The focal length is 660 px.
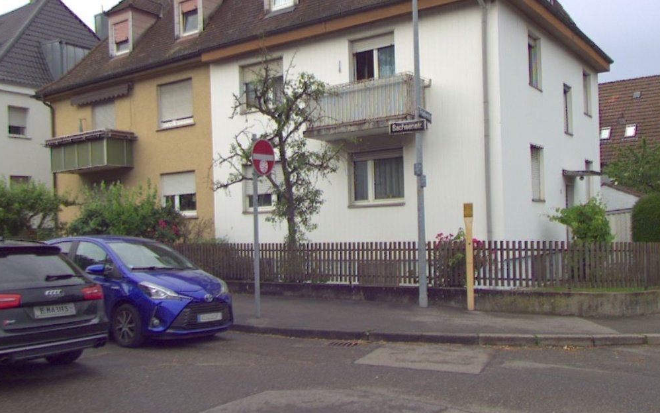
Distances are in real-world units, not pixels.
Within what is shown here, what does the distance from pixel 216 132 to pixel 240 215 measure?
2.62 metres

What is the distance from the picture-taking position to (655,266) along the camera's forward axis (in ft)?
38.6

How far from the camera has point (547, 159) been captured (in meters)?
18.0

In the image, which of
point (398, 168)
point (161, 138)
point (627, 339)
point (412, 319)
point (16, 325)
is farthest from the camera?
point (161, 138)

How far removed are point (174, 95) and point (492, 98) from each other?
10.7 m

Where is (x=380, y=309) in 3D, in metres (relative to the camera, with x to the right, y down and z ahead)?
(0.86, 1.72, 11.34)

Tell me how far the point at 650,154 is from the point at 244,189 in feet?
75.9

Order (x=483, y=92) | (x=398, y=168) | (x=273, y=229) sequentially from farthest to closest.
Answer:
(x=273, y=229), (x=398, y=168), (x=483, y=92)

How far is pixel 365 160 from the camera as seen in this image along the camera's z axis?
1774 centimetres

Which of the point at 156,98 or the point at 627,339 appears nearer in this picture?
the point at 627,339

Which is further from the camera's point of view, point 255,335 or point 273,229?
point 273,229

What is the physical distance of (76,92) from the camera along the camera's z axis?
78.1ft

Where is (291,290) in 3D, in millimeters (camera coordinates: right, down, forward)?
(-800, 1666, 13516)

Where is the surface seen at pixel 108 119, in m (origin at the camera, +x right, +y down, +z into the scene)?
(-7.94, -2.97, 23.17)

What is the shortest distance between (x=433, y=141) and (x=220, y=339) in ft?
28.2

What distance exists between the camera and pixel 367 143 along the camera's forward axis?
17.2m

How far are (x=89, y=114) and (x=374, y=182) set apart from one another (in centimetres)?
1207

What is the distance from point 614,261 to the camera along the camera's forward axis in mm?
11286

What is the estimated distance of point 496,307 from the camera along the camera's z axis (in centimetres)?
1123

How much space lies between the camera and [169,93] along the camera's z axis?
21.5 metres

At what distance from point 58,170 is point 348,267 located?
1422 cm

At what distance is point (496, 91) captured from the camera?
15330mm

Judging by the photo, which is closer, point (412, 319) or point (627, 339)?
point (627, 339)
